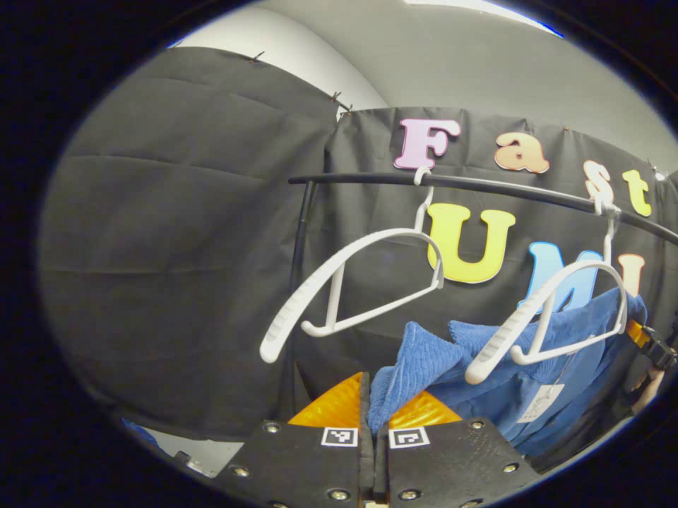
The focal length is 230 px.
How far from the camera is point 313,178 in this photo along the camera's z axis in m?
0.368

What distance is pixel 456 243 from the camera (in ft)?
2.456

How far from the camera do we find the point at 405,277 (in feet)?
2.610

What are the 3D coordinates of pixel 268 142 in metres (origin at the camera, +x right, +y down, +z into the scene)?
(-0.312, -0.520, 0.803)

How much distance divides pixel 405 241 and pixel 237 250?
2.050 feet

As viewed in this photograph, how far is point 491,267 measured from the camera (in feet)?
2.204

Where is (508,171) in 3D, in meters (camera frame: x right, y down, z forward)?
(0.672, -0.394, 0.669)

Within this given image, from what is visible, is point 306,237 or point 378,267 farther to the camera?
point 306,237

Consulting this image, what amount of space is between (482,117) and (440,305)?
102.0 cm

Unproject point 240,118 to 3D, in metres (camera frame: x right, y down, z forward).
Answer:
(-0.428, -0.621, 0.695)

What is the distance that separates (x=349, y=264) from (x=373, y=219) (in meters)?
0.227

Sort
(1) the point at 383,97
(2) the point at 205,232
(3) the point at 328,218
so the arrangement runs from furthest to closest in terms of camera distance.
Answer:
(1) the point at 383,97 → (3) the point at 328,218 → (2) the point at 205,232

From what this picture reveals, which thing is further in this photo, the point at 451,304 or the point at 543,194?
the point at 451,304

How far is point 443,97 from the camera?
176.3 centimetres

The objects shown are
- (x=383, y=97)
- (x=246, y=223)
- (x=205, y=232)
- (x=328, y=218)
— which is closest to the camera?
(x=205, y=232)

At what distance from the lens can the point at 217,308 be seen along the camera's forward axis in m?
0.702

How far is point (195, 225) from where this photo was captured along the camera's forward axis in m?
0.645

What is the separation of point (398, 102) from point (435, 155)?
7.013 feet

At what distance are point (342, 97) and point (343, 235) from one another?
3.337 feet

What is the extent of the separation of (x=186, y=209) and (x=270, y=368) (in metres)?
0.766

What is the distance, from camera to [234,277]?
0.753 metres

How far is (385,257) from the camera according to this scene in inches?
33.02

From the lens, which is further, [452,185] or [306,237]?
[306,237]
